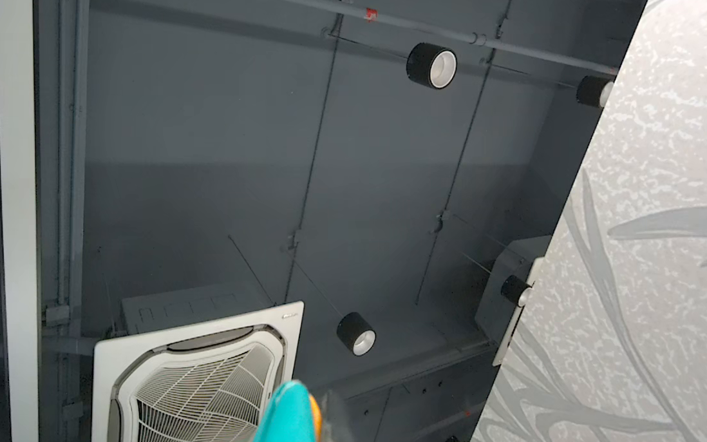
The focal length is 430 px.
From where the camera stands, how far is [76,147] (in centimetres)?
160.9

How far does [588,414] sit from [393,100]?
8.503 ft

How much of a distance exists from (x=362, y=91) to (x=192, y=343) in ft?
5.972

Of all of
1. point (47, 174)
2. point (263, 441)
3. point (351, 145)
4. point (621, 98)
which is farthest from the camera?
point (351, 145)

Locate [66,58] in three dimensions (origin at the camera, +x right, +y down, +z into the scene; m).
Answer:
(-1.073, -0.563, 1.455)

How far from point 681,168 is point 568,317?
25.5 centimetres

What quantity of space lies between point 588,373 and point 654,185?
27.6 centimetres

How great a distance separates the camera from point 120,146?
7.057 ft

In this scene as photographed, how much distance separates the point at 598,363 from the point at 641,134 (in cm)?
31.2

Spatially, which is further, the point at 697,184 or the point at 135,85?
the point at 135,85

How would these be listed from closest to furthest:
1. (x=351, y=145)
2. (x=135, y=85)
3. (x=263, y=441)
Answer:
(x=263, y=441)
(x=135, y=85)
(x=351, y=145)

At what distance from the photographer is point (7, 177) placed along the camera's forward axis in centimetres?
112.4

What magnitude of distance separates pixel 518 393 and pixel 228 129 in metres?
2.089

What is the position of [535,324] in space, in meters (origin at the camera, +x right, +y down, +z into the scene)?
(0.291, 0.152, 0.773)

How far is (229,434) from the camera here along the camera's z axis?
7.391ft

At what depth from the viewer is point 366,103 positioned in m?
2.952

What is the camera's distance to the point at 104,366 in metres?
1.705

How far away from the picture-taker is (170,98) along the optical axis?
219.0 cm

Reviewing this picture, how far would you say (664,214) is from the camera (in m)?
0.617

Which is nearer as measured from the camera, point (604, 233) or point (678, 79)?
point (678, 79)

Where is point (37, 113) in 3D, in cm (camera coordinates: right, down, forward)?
(-89.5, -28.3, 110.6)

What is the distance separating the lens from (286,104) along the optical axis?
8.527 ft

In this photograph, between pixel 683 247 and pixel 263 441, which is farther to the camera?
pixel 683 247
